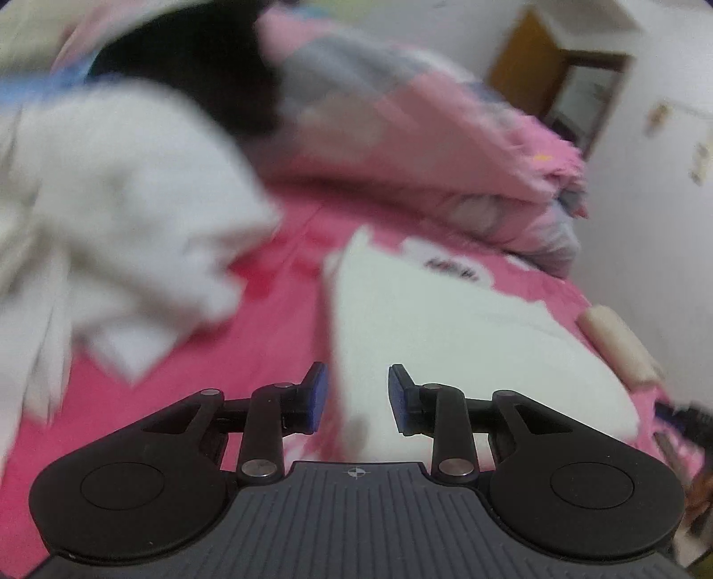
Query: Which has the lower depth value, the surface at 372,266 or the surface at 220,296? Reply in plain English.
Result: The surface at 220,296, by the look of it.
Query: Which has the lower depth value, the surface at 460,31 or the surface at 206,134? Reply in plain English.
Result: The surface at 206,134, by the look of it.
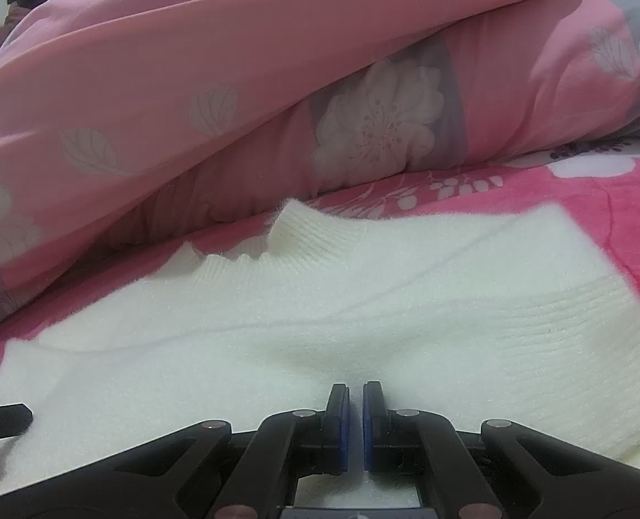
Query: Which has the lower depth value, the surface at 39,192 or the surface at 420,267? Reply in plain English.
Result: The surface at 420,267, by the look of it.
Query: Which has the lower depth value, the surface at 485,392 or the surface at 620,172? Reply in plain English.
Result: The surface at 485,392, by the look of it.
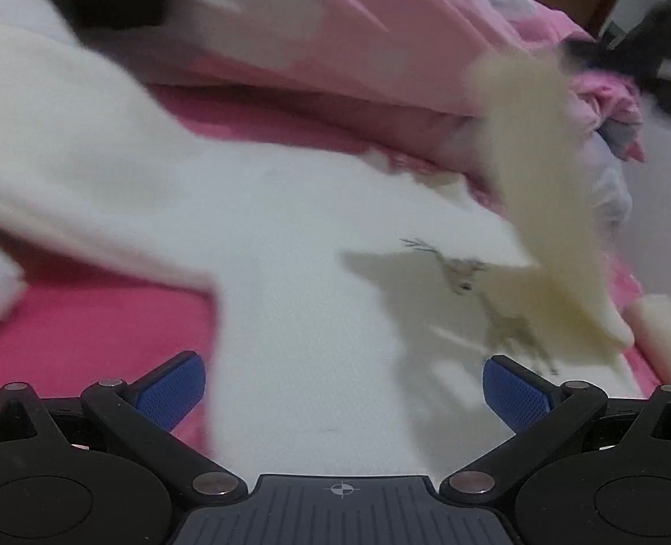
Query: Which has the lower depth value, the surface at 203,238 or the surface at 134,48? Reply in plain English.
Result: The surface at 203,238, by the look of it.
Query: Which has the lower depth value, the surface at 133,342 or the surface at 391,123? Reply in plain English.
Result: The surface at 133,342, by the look of it.
